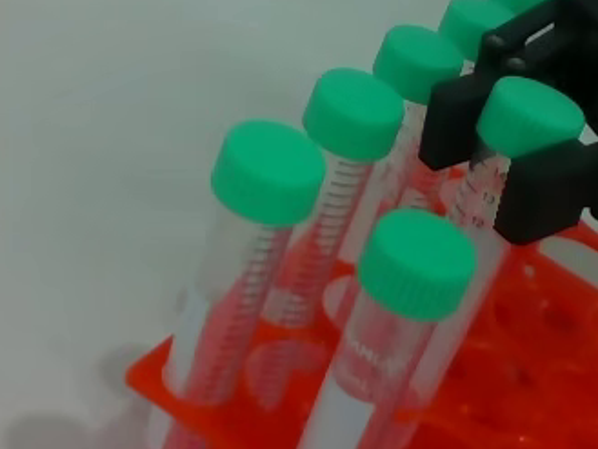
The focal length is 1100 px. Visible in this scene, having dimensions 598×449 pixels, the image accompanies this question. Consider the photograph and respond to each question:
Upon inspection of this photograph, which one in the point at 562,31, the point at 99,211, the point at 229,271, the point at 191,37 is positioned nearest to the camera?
the point at 229,271

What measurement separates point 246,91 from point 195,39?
0.130ft

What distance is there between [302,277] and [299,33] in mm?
266

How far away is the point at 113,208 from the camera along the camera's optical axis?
14.79 inches

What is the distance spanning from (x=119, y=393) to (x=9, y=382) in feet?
0.095

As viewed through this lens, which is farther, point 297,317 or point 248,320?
point 297,317

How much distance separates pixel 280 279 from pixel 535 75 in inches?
3.05

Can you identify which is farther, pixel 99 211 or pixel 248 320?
pixel 99 211

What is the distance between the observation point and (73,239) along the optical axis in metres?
0.358

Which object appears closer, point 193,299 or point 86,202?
point 193,299

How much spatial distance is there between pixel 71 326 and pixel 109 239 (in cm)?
4.3

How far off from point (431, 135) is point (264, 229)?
0.196ft

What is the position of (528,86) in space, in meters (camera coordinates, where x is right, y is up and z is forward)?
(0.050, 0.030, 0.238)

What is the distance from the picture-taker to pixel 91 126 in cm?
40.8

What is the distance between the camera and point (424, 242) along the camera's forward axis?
207 mm

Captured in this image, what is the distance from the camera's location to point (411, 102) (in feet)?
0.886

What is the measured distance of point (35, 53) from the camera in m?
0.435

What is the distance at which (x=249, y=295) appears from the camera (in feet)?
0.764

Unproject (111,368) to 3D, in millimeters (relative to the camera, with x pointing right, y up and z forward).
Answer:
(-53, -41, 320)

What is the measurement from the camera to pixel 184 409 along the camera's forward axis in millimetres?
243

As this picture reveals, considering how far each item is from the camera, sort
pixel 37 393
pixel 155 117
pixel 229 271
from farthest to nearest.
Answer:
pixel 155 117
pixel 37 393
pixel 229 271

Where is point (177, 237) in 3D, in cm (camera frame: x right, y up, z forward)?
(-4.1, -0.4, 37.4)

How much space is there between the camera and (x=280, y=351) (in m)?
0.277
